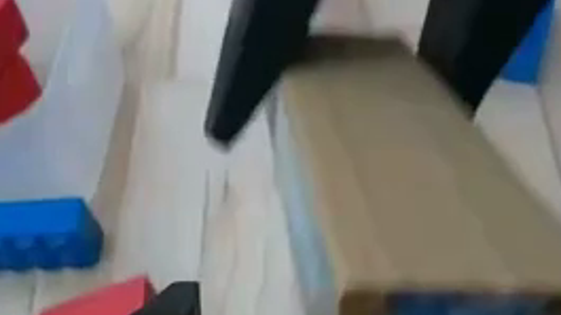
The camera sees the spot at <521, 265> at a depth of 61 millimetres.
Of the two, the spot at <439, 180> and the spot at <344, 45>, the farther is the spot at <344, 45>.
Looking through the camera, the spot at <407, 176> is about 75 millimetres away.
The spot at <403, 223> appears at a camera distance of 66 millimetres.
The Euclidean distance from the spot at <344, 45> to the spot at <555, 292> measures 61 millimetres.
From the viewpoint of this photo, the spot at <555, 292> is 59 millimetres away.
